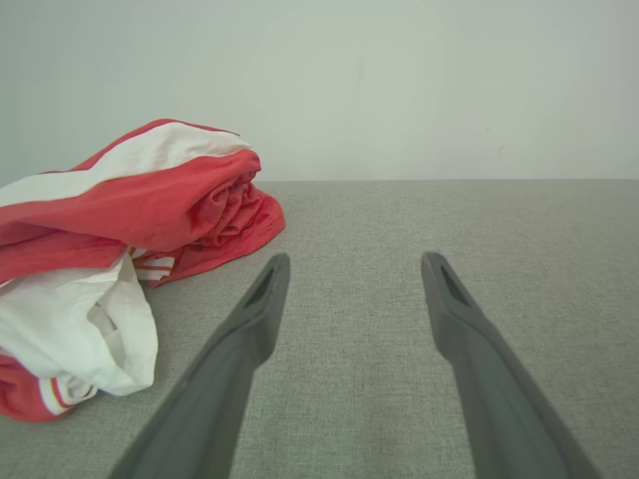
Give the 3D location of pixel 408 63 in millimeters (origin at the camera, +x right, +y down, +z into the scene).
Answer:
(153, -302, 550)

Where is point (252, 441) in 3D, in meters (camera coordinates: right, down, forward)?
(-0.037, 0.113, 0.179)

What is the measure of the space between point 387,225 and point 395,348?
15.5 centimetres

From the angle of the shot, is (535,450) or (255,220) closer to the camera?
(535,450)

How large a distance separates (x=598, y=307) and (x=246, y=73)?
1.980ft

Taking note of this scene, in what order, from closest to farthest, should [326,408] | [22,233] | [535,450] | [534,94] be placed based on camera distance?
[535,450] < [326,408] < [22,233] < [534,94]

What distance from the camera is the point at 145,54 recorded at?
1.935ft

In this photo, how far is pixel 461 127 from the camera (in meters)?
0.59

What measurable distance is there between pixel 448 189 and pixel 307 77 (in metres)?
0.33

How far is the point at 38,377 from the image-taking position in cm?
19.7

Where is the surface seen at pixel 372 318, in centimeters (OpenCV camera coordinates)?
(3.9, 5.8, 23.4)

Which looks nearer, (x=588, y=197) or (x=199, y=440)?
(x=199, y=440)

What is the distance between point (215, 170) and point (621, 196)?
479mm

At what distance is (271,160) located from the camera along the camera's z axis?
25.70 inches

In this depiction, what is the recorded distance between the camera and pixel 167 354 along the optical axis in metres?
0.23

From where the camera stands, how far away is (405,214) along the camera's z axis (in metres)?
0.36

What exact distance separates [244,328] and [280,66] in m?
0.59

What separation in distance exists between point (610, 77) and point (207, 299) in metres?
0.74

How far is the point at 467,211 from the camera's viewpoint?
1.164 feet

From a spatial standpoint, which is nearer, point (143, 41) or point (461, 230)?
point (461, 230)

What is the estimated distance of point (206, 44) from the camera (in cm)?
57.3

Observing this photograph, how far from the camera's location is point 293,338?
9.02 inches

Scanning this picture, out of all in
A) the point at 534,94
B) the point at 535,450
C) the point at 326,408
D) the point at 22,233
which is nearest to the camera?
the point at 535,450
